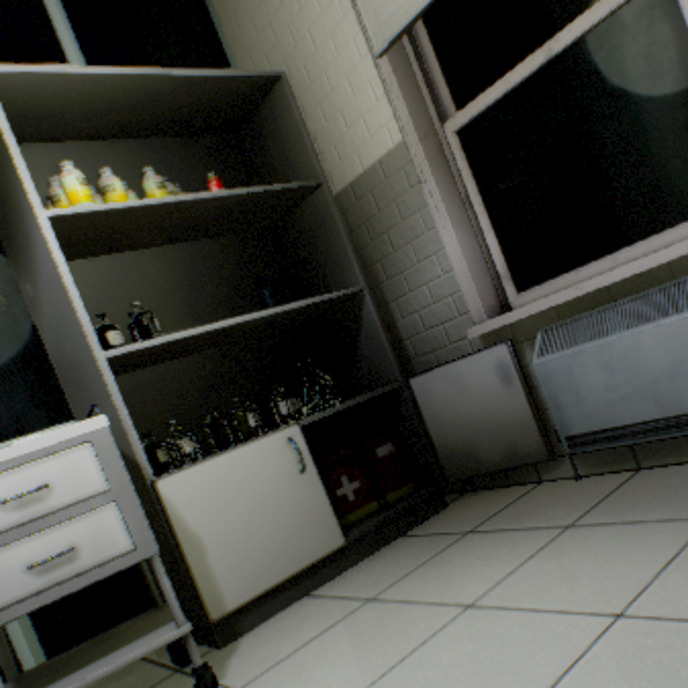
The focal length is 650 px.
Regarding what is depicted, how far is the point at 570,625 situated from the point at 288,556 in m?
1.31

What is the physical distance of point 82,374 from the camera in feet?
8.34

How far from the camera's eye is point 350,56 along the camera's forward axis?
301cm

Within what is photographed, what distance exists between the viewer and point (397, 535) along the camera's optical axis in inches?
110

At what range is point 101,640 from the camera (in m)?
2.16

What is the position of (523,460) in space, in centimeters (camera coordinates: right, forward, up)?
(77, 266, -50)

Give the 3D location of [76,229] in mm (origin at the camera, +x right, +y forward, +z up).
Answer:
(-950, 2623, 409)

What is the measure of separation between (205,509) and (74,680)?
2.24 feet

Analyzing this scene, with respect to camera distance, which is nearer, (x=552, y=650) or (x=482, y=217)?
(x=552, y=650)

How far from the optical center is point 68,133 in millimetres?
3014

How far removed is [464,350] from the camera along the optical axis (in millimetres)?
2908

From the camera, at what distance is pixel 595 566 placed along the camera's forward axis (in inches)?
64.6

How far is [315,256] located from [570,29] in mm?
1530

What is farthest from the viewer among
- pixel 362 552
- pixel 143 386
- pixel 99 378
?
pixel 143 386

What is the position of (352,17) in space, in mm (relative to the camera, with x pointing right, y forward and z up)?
(63, 2939, 1399)

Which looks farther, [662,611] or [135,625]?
[135,625]

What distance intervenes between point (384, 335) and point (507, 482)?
879 millimetres

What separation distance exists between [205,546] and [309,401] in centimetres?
112

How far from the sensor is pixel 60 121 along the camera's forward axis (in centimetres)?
290

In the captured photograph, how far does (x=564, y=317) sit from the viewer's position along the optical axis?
2.43 m

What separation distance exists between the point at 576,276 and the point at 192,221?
5.37 ft

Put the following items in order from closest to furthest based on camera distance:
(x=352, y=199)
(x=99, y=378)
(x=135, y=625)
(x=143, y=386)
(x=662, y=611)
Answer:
1. (x=662, y=611)
2. (x=135, y=625)
3. (x=99, y=378)
4. (x=143, y=386)
5. (x=352, y=199)

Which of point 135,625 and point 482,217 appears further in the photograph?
point 482,217
